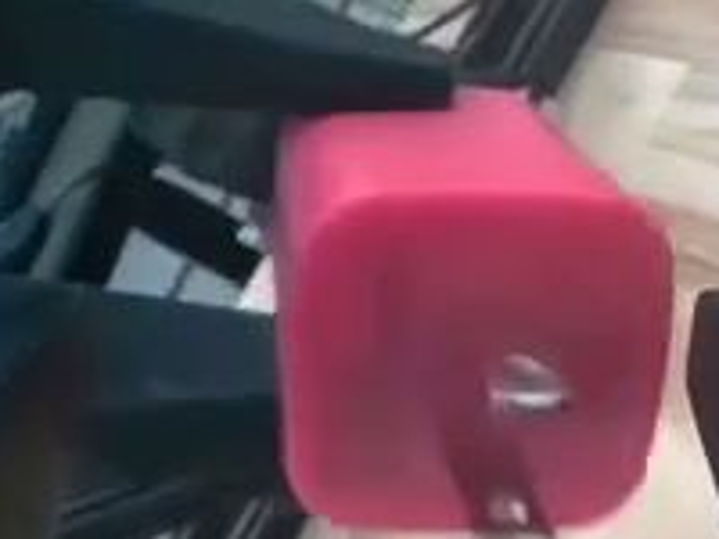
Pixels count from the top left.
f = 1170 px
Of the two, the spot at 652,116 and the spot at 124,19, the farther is the spot at 652,116.
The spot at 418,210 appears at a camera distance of 4.1 inches.
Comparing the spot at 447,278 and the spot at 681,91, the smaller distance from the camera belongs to the spot at 447,278.
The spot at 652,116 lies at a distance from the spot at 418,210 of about 15.9 inches.
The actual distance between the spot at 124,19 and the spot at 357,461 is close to 2.2 inches.
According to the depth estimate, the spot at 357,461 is 4.3 inches from the camera.
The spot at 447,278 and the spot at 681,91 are 15.7 inches apart.
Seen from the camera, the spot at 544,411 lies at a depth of 4.3 inches.
